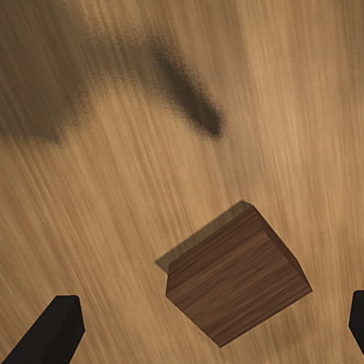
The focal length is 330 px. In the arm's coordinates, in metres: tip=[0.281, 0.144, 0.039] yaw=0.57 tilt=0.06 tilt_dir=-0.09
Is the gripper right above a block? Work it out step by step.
Block: at (236, 278)
Spot straight below the gripper: (204, 165)
Error right in the image ≈ 0.019 m
Error up in the image ≈ -0.065 m
Image right, in the arm's axes = (cos(yaw), sin(yaw)) = (cos(0.57), sin(0.57)) = (0.842, 0.540)
Image up, in the arm's axes = (-sin(yaw), cos(yaw)) = (-0.540, 0.842)
Move = error right × image right + error up × image up = 0.019 × (0.842, 0.540) + (-0.065) × (-0.540, 0.842) = (0.051, -0.044) m
New position = tip + move = (0.281, 0.144) + (0.051, -0.044) = (0.332, 0.100) m
Length of the move = √(0.051² + (-0.044)²) = 0.067 m
Lined up (within 0.02 m)? 0.067 ≥ 0.02, so no
